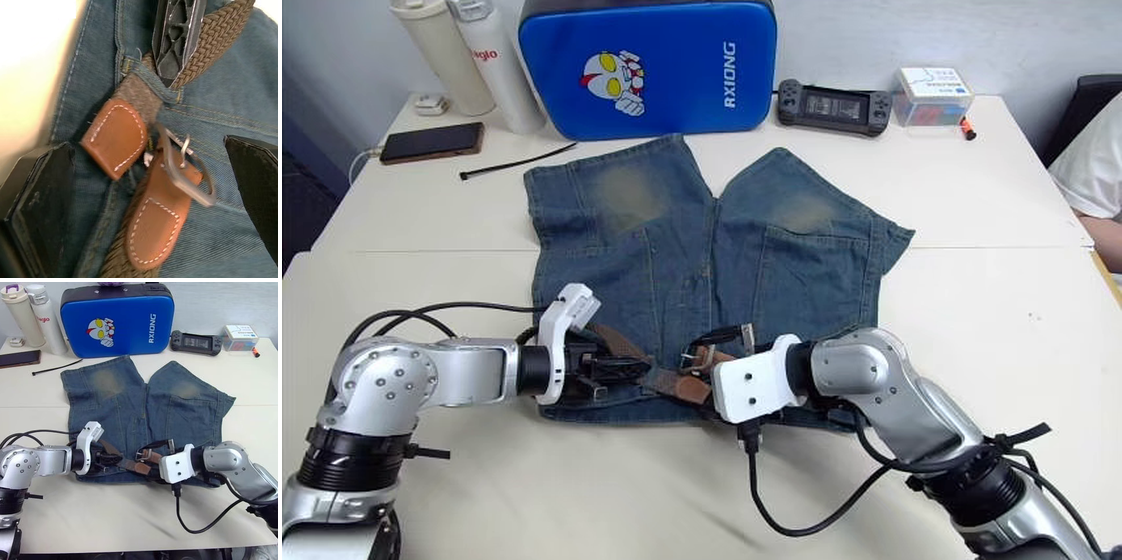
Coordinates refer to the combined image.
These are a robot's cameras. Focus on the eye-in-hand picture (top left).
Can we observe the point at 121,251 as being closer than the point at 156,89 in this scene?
Yes

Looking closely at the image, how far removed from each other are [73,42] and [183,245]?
0.411ft

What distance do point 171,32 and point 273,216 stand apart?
101mm

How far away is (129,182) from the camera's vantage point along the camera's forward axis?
107mm

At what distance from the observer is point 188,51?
12.5 centimetres

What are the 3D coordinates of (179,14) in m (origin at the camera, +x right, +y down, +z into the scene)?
(0.022, -0.067, 0.121)

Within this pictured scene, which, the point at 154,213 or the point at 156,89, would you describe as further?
the point at 156,89

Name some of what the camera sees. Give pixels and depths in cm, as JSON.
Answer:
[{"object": "buckle", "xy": [189, 183], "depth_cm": 9.6}]

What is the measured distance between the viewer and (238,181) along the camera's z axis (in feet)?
0.302

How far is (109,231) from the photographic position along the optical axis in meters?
0.096

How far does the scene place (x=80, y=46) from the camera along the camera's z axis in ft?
0.380

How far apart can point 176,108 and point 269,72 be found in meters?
0.126

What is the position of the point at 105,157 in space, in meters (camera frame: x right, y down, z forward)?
(-0.014, 0.008, 0.094)

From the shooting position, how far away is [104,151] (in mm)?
95

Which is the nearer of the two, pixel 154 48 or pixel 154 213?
pixel 154 213

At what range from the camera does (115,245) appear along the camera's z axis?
91 mm

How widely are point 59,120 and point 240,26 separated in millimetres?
122

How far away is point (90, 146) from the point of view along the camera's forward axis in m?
0.092
